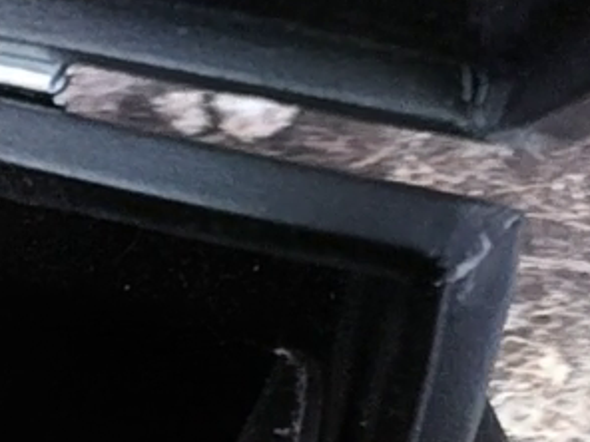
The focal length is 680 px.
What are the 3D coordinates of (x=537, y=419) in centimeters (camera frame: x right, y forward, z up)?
(5.0, 13.3, -4.2)

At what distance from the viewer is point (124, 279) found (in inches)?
5.17

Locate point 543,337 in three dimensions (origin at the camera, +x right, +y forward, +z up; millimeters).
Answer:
(50, 132, -25)

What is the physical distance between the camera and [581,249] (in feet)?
0.428

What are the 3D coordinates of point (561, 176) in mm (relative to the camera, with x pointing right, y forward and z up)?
(53, 129, 8)

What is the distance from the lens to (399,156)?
0.423 ft

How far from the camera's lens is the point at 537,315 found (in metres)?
0.132

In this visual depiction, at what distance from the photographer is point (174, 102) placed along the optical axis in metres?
0.130

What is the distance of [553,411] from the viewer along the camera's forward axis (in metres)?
0.133

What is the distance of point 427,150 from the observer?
0.422ft

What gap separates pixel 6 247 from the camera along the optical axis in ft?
0.429

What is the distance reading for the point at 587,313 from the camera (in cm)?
13.1
